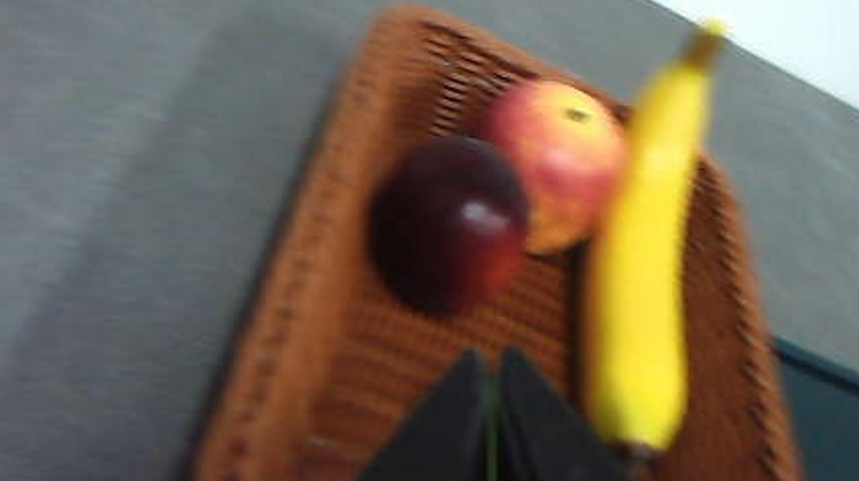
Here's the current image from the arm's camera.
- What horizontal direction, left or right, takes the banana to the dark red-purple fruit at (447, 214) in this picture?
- left
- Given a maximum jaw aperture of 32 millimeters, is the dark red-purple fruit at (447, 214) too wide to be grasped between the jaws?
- yes
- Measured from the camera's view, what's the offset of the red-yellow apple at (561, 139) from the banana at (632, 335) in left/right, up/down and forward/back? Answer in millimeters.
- left by 25 millimeters, up by 76 millimeters, forward by 25 millimeters
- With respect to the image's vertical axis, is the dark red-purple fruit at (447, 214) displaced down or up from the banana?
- up
